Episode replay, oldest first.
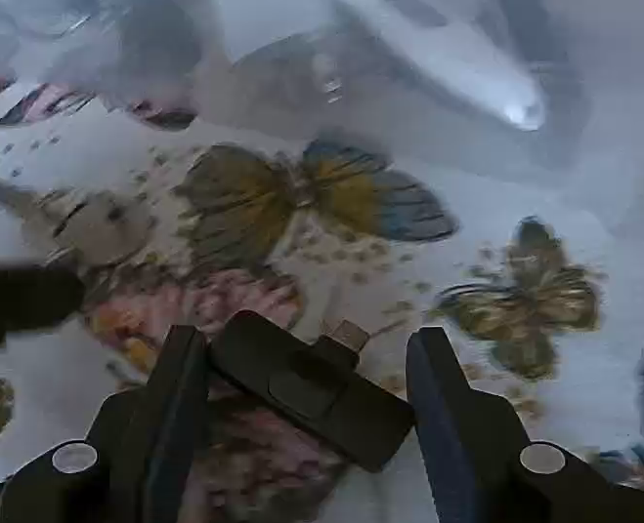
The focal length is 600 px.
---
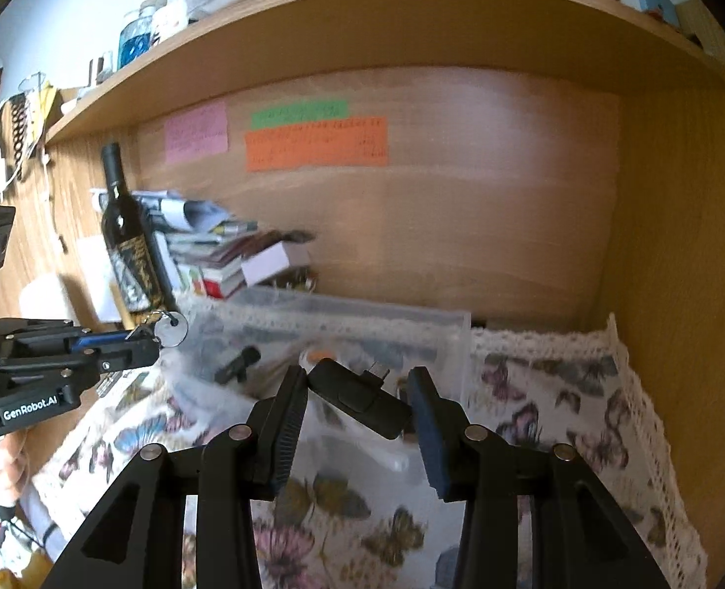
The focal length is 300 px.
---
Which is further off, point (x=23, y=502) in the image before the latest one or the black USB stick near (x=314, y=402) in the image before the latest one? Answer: The black USB stick near (x=314, y=402) in the image before the latest one
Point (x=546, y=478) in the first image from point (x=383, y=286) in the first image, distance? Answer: Roughly 0.08 m
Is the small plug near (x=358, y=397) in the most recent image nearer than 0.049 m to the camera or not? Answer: No
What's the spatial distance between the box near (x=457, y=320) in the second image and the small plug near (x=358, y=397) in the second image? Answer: Roughly 0.19 m
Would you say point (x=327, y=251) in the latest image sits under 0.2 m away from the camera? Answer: No
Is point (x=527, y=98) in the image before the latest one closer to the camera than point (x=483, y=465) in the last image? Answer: No
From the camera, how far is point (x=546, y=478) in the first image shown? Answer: Roughly 0.07 m
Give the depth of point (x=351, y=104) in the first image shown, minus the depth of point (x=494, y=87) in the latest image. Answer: -0.10 m
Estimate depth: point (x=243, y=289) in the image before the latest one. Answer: Roughly 0.15 m
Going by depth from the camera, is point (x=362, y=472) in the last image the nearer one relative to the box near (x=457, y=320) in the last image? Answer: Yes
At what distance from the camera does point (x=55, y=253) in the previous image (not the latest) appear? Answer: Roughly 0.16 m
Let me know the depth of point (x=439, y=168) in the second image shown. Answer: Roughly 0.34 m
